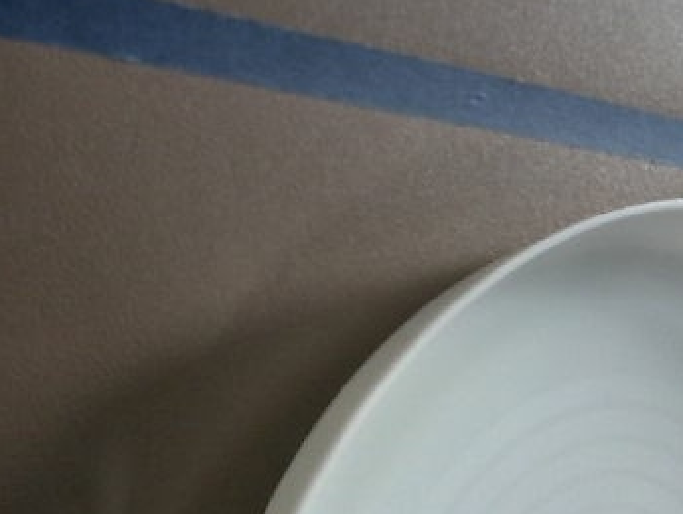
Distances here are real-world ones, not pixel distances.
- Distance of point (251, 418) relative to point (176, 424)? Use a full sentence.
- The vector from point (176, 424) to point (251, 418) has a length of 13 millimetres.
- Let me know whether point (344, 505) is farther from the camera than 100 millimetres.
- yes
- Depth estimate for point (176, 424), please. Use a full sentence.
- From the viewpoint of this photo, point (176, 424) is 144 millimetres away.
